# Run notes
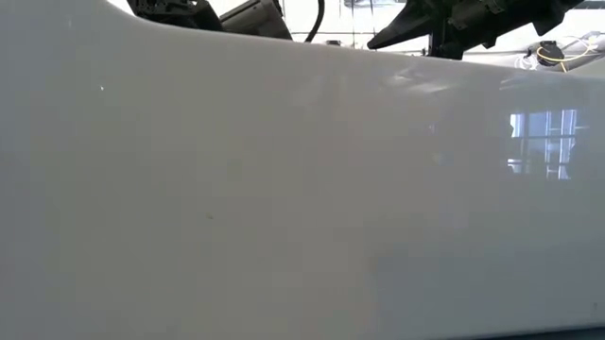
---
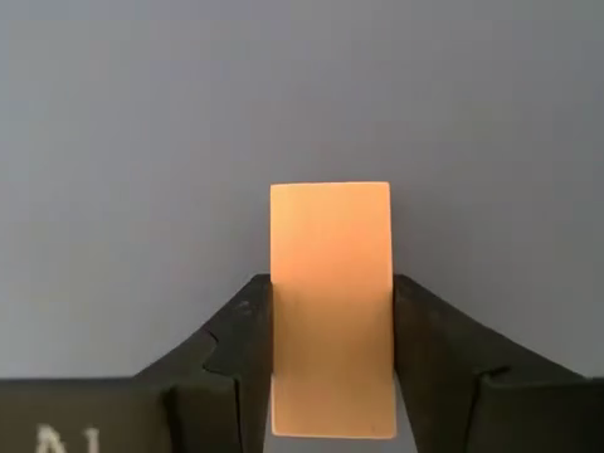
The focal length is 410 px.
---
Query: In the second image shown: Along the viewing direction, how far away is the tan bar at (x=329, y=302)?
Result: 3.6 inches.
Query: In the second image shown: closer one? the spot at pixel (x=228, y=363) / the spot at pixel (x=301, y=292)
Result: The spot at pixel (x=228, y=363).
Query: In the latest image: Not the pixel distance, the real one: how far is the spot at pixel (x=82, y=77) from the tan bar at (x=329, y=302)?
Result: 4.0 inches.
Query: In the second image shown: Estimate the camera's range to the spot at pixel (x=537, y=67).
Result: 4.7 inches.
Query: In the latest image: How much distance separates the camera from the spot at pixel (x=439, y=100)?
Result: 4.7 inches.
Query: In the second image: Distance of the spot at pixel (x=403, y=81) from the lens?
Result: 4.8 inches.
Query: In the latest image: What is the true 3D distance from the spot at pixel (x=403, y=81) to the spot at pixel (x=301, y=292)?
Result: 2.8 inches.
